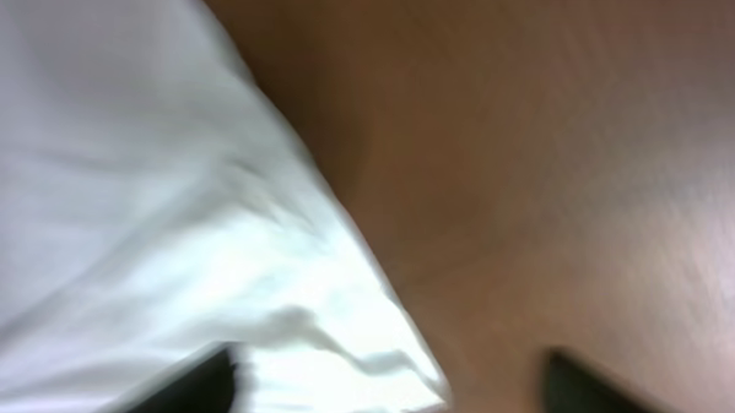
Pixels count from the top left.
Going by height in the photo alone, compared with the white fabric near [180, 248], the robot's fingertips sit lower.
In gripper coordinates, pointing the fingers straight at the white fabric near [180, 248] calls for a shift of 11.1cm to the left and 3.1cm down.
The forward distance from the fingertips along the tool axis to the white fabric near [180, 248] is 11.2cm.
